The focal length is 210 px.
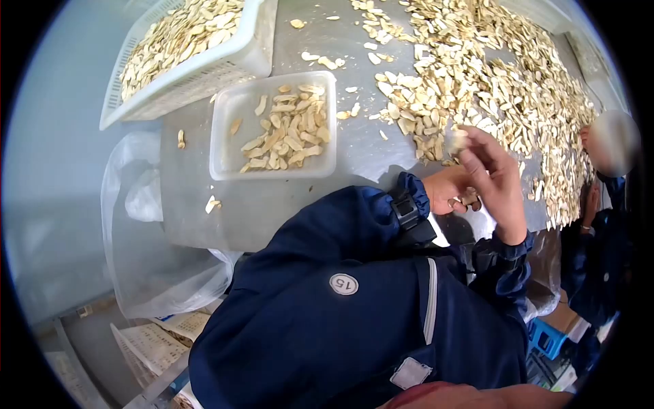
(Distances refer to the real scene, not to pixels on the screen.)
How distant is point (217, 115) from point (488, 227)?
622 mm

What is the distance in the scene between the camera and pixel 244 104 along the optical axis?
1.289 feet

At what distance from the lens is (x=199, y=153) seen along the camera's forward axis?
1.402ft

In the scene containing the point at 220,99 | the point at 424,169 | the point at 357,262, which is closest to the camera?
the point at 357,262

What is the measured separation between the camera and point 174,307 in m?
0.482

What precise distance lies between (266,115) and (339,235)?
0.900ft

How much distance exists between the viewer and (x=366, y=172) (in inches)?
14.65

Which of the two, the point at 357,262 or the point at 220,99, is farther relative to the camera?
the point at 220,99

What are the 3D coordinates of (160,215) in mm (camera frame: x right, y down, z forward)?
(-456, 51, 464)

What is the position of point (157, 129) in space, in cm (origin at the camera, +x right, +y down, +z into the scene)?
(-47.2, -19.3, 44.2)

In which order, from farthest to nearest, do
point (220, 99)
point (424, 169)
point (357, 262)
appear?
point (220, 99) → point (424, 169) → point (357, 262)

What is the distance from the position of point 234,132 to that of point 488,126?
1.743 ft

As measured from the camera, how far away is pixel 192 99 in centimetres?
40.3

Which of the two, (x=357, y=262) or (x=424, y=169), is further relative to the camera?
(x=424, y=169)

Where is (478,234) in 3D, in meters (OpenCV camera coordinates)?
(0.319, 0.076, 0.333)

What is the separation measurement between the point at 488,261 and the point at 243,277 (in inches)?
13.59

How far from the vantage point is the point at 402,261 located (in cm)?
25.0

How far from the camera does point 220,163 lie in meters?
0.409

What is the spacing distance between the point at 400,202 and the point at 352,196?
78mm

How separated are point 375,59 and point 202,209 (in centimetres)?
50.1

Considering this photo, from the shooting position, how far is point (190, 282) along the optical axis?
607 millimetres

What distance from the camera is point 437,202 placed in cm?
30.3
